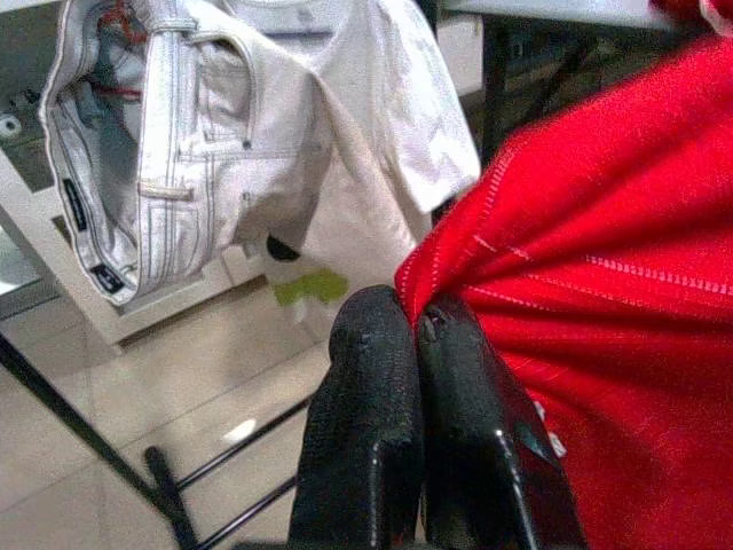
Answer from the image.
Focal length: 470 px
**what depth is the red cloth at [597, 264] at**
91mm

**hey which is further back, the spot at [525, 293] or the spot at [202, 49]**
The spot at [202, 49]

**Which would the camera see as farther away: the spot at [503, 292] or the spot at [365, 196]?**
The spot at [365, 196]

